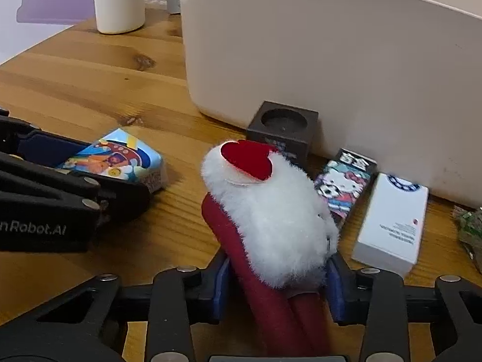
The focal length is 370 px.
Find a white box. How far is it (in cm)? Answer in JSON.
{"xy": [389, 236], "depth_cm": 17.1}
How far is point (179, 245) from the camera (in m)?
0.175
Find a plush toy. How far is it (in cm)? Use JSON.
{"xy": [276, 229], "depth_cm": 11.0}
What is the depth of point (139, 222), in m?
0.182
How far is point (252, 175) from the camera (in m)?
0.124
